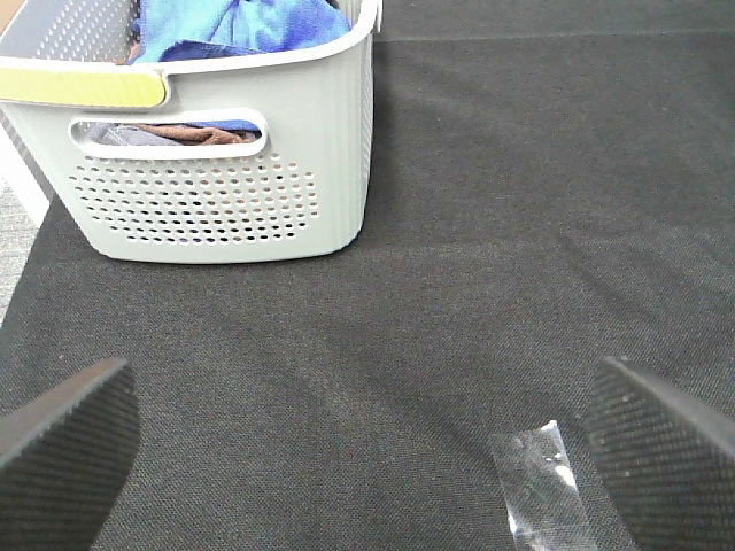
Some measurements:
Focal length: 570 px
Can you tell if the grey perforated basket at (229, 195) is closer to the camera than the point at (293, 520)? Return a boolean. false
